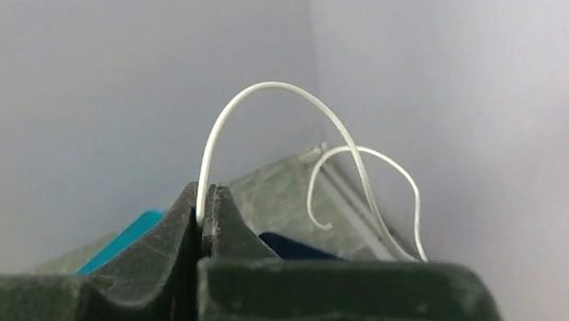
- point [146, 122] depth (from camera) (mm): 678
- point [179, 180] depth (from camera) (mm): 770
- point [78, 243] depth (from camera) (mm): 752
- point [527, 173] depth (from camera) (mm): 445
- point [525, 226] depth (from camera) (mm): 478
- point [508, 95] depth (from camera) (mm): 424
